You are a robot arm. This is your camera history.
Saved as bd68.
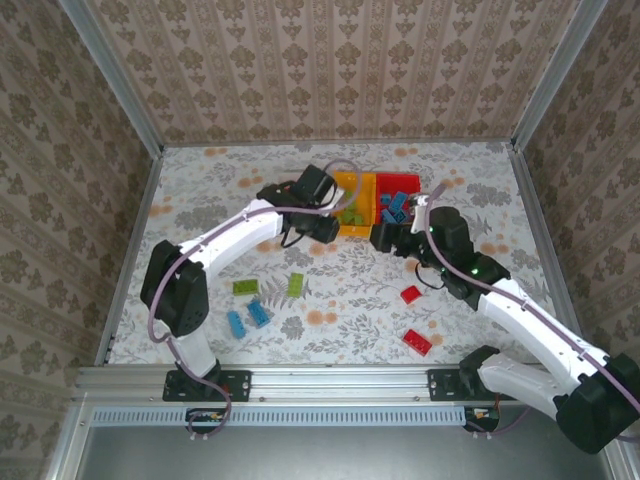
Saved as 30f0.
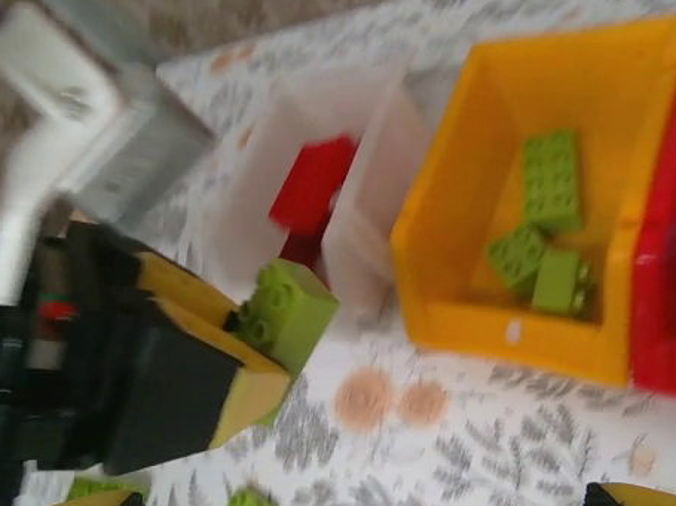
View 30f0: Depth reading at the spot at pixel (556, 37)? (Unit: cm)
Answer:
From where the picture was taken, the spot at pixel (556, 37) is about 32.1 cm away.
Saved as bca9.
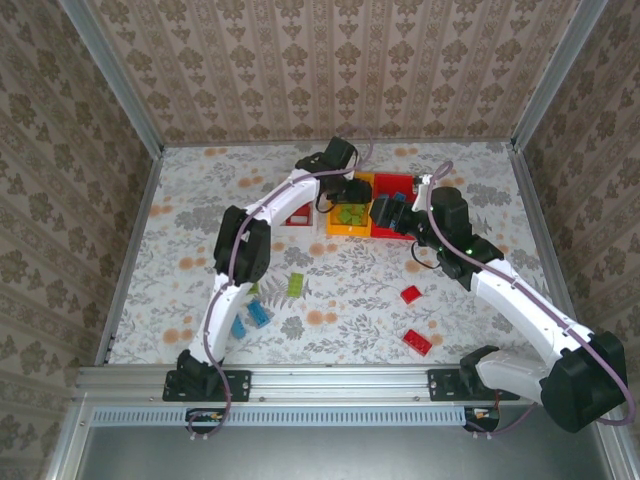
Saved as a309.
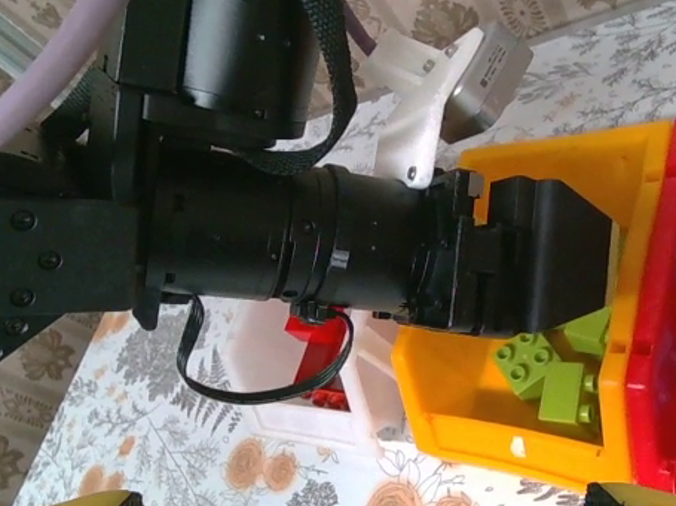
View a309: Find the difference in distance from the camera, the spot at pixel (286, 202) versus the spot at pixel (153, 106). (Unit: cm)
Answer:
Subtracting the depth of the spot at pixel (153, 106) from that of the spot at pixel (286, 202) gives 3.2 cm.
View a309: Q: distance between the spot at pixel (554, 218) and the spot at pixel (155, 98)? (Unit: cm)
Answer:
Taking depth into account, the spot at pixel (554, 218) and the spot at pixel (155, 98) are 14.4 cm apart.
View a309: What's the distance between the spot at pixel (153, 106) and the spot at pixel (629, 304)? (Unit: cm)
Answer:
Taking depth into account, the spot at pixel (153, 106) and the spot at pixel (629, 304) are 20.4 cm apart.
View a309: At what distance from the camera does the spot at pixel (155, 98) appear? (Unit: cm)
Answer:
From where the picture was taken, the spot at pixel (155, 98) is about 16.7 cm away.
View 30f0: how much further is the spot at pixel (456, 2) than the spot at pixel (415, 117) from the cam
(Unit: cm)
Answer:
The extra depth of the spot at pixel (456, 2) over the spot at pixel (415, 117) is 13.4 cm.
